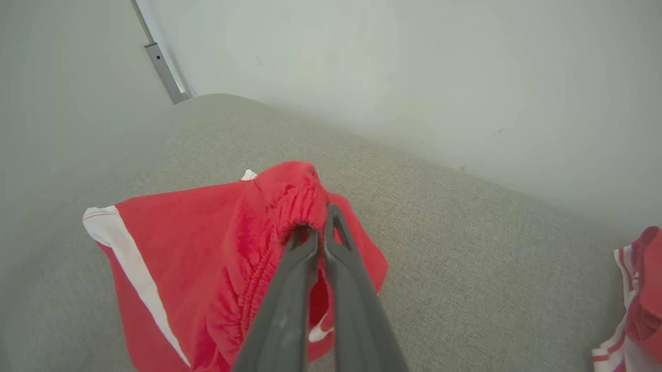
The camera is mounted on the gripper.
In camera coordinates, point (589,314) has a depth of 19.0 cm.
From the camera's viewpoint, the closer of point (199,19) and point (531,182) is point (531,182).
Depth comparison of point (126,159) and point (547,75): the farther is point (126,159).
The camera is separated from point (403,287) by 21.2 cm.
The segment joining point (126,159) and point (591,198) has a length of 70.4 cm.
From the lens, point (591,198) is about 35.9 cm away.
